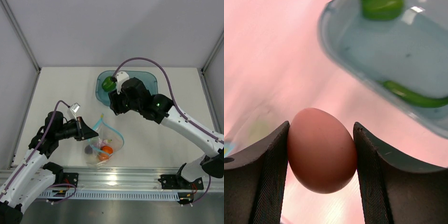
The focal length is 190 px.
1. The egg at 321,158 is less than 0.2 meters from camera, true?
yes
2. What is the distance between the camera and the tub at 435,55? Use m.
approximately 0.420 meters
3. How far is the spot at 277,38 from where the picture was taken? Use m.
approximately 0.434 meters
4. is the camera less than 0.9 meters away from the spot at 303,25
yes
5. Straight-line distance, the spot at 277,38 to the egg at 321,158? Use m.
approximately 0.405 meters
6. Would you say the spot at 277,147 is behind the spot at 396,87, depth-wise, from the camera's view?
no
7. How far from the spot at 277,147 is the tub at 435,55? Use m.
approximately 0.429 meters
